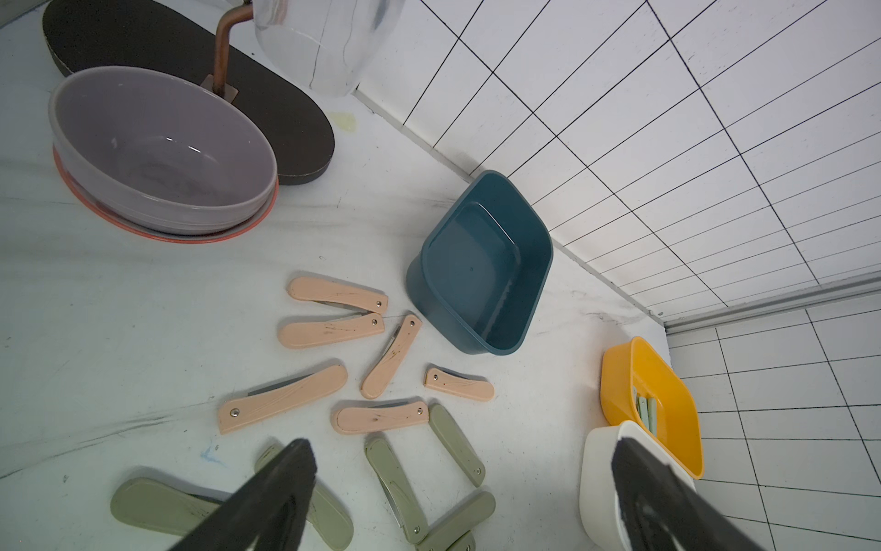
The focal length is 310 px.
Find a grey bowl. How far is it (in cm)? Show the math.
Position in the image: (170, 155)
Edge pixels: (129, 219), (188, 82)
Size in pixels = sqrt((188 - 129)^2 + (219 - 82)^2) = 149 px
True size ≈ 10.8 cm
Depth = focal length * true size / size in pixels = 310 * 10.8 / 149 = 22.5 cm
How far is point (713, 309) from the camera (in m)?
0.775
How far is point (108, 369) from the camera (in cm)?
21.2
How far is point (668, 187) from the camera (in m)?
0.516
